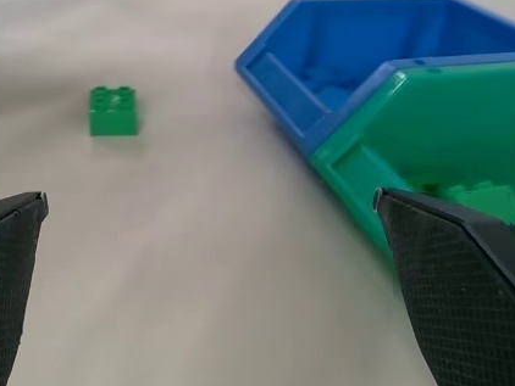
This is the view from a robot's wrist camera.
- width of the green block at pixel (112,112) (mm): 30
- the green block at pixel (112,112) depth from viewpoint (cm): 30
